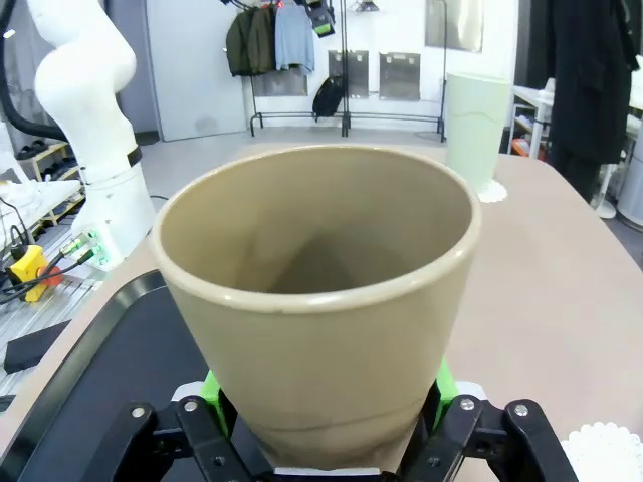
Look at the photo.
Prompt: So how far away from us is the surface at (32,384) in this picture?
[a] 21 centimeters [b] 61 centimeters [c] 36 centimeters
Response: a

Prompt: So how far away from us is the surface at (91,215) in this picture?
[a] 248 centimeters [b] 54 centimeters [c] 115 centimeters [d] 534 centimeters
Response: b

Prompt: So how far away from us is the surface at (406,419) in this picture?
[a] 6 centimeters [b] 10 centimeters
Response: b

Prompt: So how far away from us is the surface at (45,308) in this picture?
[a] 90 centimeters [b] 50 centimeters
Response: b

